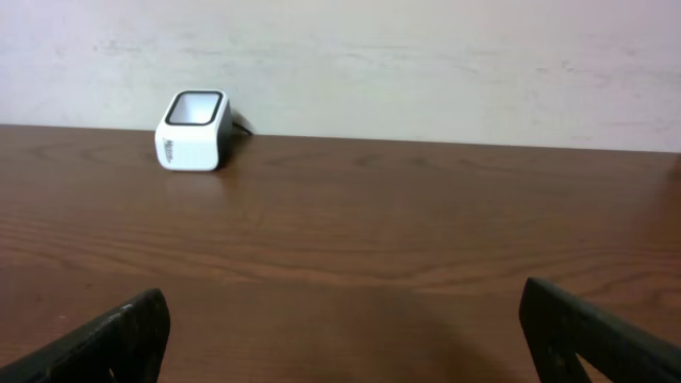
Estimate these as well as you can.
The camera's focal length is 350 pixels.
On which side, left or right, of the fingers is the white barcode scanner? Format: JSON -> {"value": "left"}
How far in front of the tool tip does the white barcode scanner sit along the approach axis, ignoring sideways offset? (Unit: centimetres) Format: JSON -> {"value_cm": 39.8}
